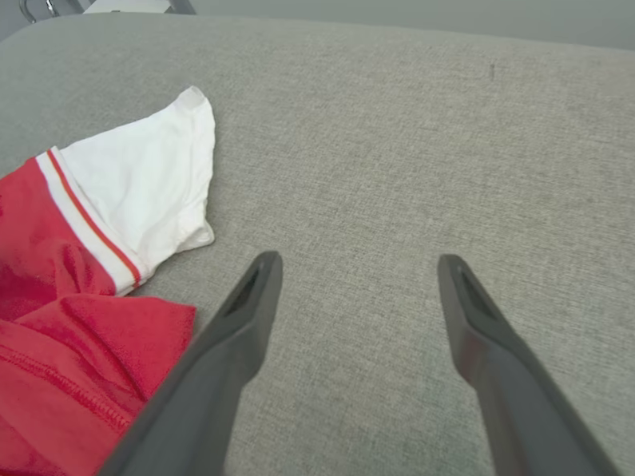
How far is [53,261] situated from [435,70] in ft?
0.862

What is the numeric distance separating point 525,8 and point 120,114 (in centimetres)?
42.8

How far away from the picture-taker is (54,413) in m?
0.168

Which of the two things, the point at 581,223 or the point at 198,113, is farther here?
the point at 198,113

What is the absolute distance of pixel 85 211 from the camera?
255mm

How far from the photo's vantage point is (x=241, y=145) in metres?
0.258

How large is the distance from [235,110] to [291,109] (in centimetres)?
4.2

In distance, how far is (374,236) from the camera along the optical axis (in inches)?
7.88

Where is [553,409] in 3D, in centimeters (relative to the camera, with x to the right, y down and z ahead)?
(4.0, 2.9, 6.3)

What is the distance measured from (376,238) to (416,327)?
49 mm

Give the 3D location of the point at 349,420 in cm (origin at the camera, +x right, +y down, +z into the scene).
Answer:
(1.4, 7.6, 16.4)

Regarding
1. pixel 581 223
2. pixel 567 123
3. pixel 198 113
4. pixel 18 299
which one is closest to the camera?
pixel 581 223

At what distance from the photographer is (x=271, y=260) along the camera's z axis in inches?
3.97

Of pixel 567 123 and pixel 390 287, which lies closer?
pixel 390 287

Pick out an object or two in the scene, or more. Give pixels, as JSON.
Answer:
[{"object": "garment", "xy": [10, 317]}]

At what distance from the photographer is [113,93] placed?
13.07 inches

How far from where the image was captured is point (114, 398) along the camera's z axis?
0.173 meters

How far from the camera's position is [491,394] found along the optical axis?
2.85 inches
